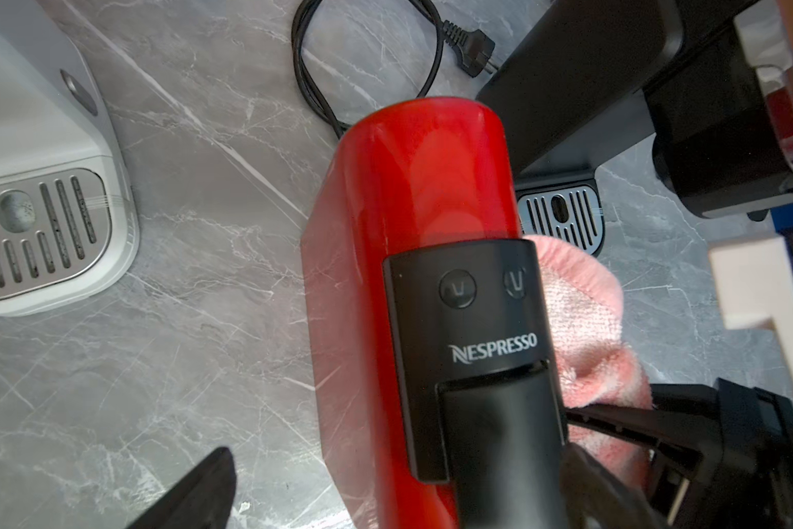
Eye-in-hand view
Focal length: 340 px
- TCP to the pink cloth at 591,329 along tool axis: 3 inches.
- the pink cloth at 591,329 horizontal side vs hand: Right.
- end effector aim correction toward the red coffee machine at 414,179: Right: 0 inches; up: 2 inches.
